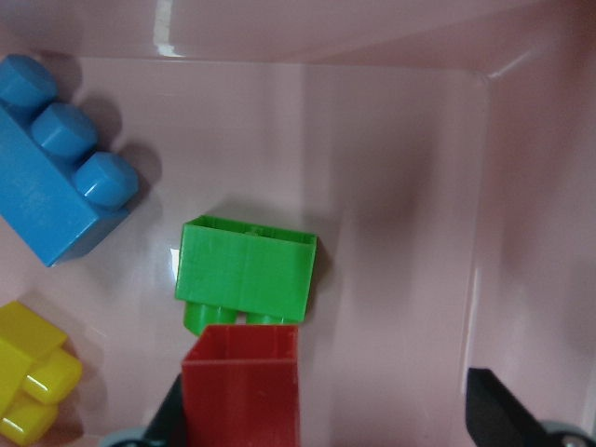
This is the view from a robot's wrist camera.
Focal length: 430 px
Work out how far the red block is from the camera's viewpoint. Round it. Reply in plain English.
12 cm, roughly.
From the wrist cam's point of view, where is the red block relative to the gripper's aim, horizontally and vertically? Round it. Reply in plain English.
3 cm to the left and 2 cm up should do it.
